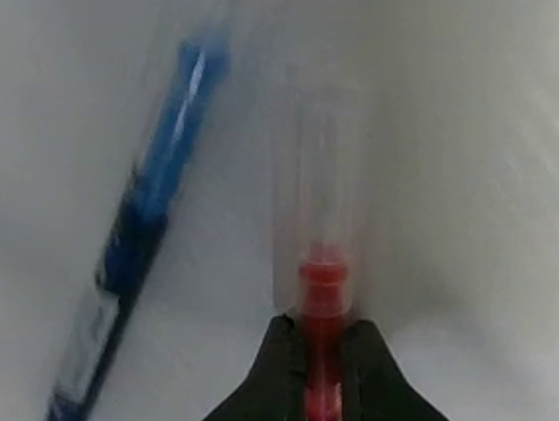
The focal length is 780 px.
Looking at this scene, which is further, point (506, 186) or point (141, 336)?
point (141, 336)

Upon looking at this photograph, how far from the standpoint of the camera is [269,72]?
127 millimetres

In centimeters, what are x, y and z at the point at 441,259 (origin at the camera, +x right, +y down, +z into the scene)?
(2.9, 0.9, 13.7)

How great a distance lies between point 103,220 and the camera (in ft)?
0.492

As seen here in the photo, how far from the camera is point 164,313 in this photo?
0.518 ft

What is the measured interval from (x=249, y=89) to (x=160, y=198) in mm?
26

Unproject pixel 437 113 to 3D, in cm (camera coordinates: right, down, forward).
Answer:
(2.6, -1.6, 12.4)

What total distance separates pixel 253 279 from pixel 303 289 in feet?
0.042

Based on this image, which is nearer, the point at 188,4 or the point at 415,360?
the point at 188,4

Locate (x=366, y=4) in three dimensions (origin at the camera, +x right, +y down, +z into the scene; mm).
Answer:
(13, -31, 118)

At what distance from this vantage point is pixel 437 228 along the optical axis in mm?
134

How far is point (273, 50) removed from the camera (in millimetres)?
125

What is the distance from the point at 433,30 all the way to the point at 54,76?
0.065 meters

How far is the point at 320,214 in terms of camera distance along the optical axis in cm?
13.8

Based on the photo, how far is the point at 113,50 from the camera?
0.132 m

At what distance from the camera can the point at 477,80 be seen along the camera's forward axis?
120mm

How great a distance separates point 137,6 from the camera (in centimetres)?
12.8

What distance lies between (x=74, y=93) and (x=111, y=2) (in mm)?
19

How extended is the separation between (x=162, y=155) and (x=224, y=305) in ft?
0.115

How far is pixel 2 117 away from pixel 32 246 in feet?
0.089
